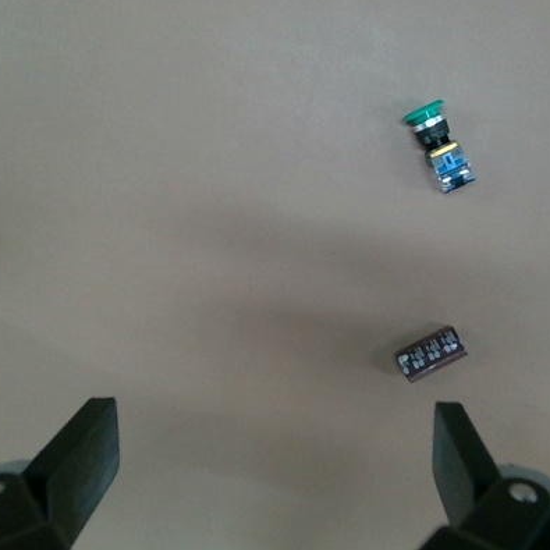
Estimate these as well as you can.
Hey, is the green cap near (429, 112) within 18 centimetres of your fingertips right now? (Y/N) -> N
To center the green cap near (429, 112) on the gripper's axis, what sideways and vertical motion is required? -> right by 11.3 centimetres, then up by 11.7 centimetres
